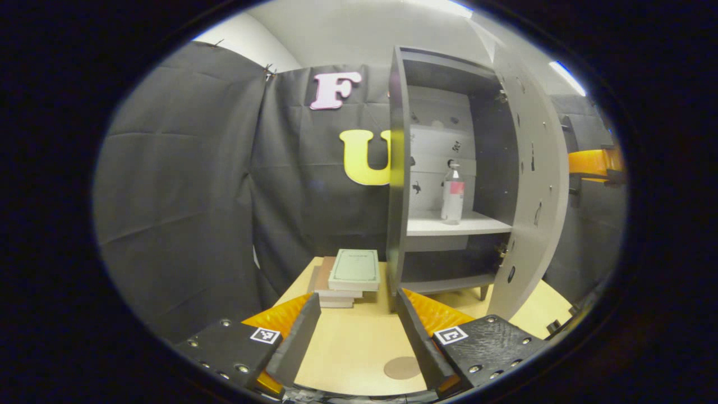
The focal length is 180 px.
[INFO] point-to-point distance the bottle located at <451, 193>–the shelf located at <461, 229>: 11.9 centimetres
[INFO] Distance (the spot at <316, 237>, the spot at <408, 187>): 66.3 centimetres
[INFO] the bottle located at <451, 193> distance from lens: 46.3 centimetres
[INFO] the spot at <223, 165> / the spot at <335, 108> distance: 66.5 centimetres
